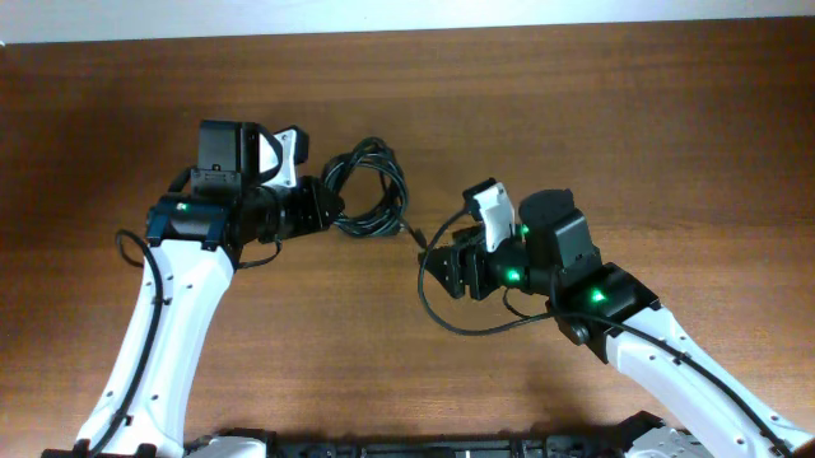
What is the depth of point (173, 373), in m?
0.442
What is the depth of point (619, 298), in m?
0.561
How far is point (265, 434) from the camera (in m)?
0.710
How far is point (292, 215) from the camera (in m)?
0.659
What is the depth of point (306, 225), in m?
0.672
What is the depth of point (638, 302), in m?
0.552
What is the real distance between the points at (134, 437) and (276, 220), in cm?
28.2
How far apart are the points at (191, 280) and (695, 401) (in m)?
0.426
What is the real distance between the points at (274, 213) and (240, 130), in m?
0.100
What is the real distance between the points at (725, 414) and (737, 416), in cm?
0.9
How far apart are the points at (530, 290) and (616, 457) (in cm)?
23.1
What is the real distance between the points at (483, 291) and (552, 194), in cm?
14.8
